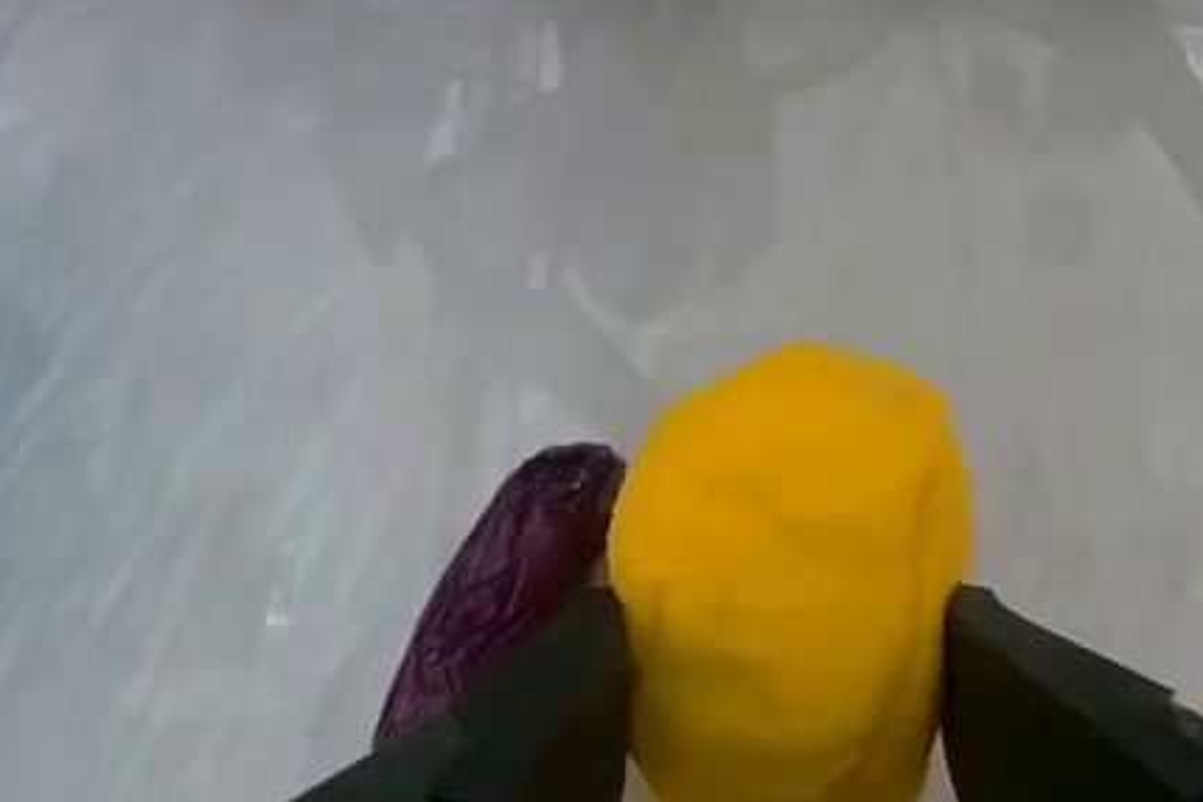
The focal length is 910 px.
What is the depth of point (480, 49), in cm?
19.4
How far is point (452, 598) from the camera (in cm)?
11.4
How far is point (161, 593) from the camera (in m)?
0.127
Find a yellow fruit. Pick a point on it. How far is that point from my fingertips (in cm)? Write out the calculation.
Where the fingertips would meet: at (784, 647), depth ≈ 11.0 cm
Yellow fruit: at (794, 511), depth ≈ 8.8 cm
Forward = object depth − fingertip depth = 8.8 − 11.0 = -2.2 cm
Right of the fingertips ≈ -0.1 cm
Down from the fingertips ≈ -1.7 cm
Distance = √(forward² + right² + down²) = √((-2.2)² + (-0.1)² + (-1.7)²) = 2.8 cm
